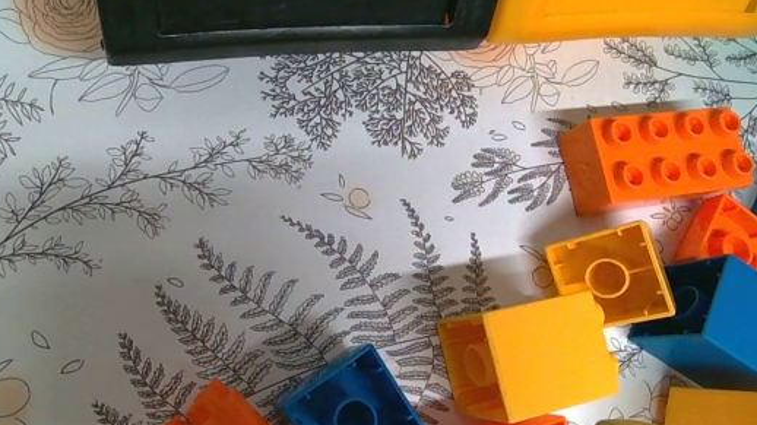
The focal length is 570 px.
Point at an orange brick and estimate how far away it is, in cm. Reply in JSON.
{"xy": [623, 161], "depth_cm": 19.9}
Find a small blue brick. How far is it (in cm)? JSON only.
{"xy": [354, 419], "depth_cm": 16.3}
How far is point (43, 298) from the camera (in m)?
0.170
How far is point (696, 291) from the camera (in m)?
0.193
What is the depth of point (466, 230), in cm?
20.3
